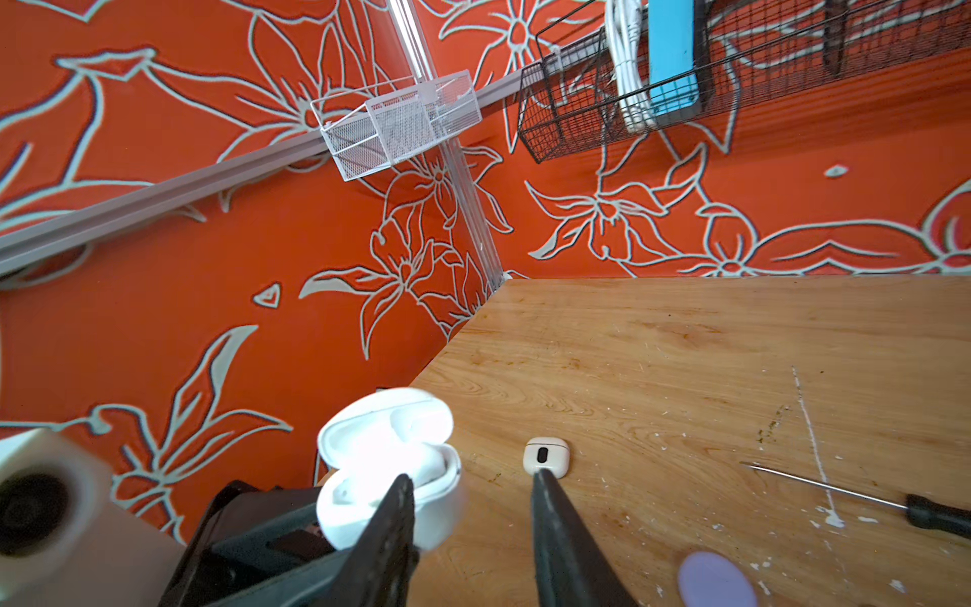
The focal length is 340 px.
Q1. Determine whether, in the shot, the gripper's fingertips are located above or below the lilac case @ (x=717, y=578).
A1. Above

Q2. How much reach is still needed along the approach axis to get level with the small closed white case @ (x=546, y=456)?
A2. 209 mm

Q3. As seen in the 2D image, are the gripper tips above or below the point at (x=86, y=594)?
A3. Above

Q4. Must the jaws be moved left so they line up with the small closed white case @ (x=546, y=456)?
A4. No

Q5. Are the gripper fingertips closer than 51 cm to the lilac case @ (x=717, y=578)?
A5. Yes

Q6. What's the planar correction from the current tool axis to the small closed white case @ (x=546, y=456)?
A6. Right by 87 mm; down by 246 mm

